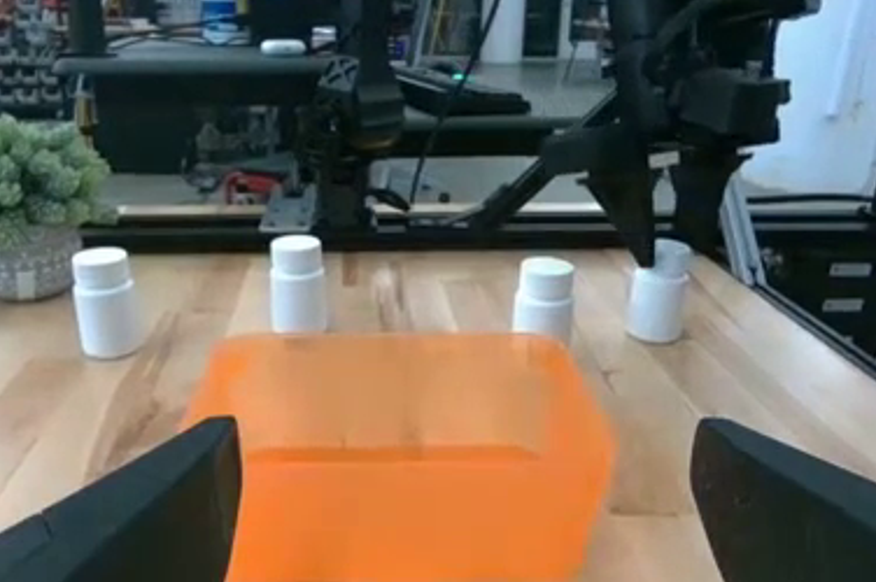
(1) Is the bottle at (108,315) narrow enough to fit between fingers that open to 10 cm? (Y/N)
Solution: Y.
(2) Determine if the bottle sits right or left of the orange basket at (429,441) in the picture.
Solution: Left.
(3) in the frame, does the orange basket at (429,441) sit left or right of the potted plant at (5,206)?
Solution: Right.
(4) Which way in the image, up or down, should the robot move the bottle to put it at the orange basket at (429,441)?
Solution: Down.
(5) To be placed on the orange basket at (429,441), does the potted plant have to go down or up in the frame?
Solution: Down.
